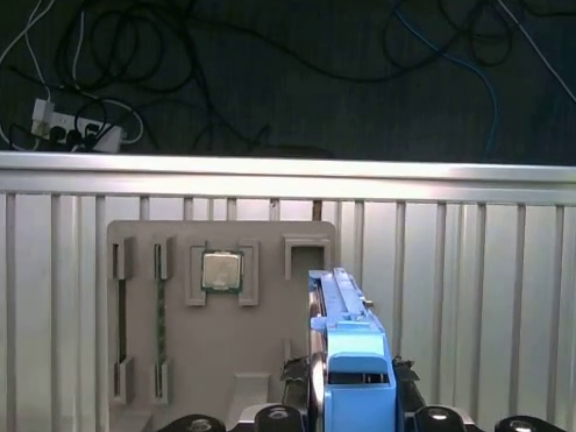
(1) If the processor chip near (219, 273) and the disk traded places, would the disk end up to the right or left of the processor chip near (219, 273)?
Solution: Left
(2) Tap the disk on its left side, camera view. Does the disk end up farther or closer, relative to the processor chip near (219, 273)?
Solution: Farther
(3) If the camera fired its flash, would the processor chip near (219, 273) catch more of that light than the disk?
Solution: No
